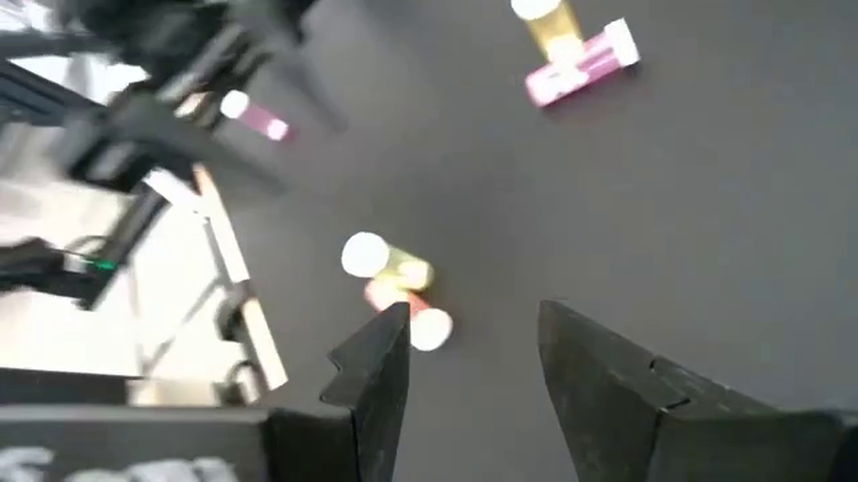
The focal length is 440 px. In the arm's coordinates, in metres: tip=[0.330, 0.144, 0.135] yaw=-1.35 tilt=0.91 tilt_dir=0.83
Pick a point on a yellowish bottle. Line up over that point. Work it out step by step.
Yellowish bottle: at (550, 19)
Spot straight below the gripper: (623, 358)
Error right in the picture ≈ -0.003 m
Error up in the picture ≈ 0.188 m
Picture right, in the arm's axes = (cos(yaw), sin(yaw)) = (cos(-1.35), sin(-1.35)) = (0.219, -0.976)
Picture up, in the arm's axes = (-sin(yaw), cos(yaw)) = (0.976, 0.219)
Move = error right × picture right + error up × picture up = -0.003 × (0.219, -0.976) + 0.188 × (0.976, 0.219) = (0.183, 0.044) m
Goal = tip + move = (0.330, 0.144) + (0.183, 0.044) = (0.513, 0.188) m
Length of the move = √(0.183² + 0.044²) = 0.188 m
Lined up already (within 0.02 m)? 0.188 ≥ 0.02, so no
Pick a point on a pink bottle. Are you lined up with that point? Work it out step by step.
Pink bottle: at (553, 82)
Spot straight below the gripper: (623, 358)
Error right in the picture ≈ -0.017 m
Error up in the picture ≈ 0.173 m
Picture right, in the arm's axes = (cos(yaw), sin(yaw)) = (cos(-1.35), sin(-1.35)) = (0.219, -0.976)
Picture up, in the arm's axes = (-sin(yaw), cos(yaw)) = (0.976, 0.219)
Move = error right × picture right + error up × picture up = -0.017 × (0.219, -0.976) + 0.173 × (0.976, 0.219) = (0.165, 0.054) m
Goal = tip + move = (0.330, 0.144) + (0.165, 0.054) = (0.495, 0.198) m
Length of the move = √(0.165² + 0.054²) = 0.174 m
Lined up (within 0.02 m)? 0.174 ≥ 0.02, so no
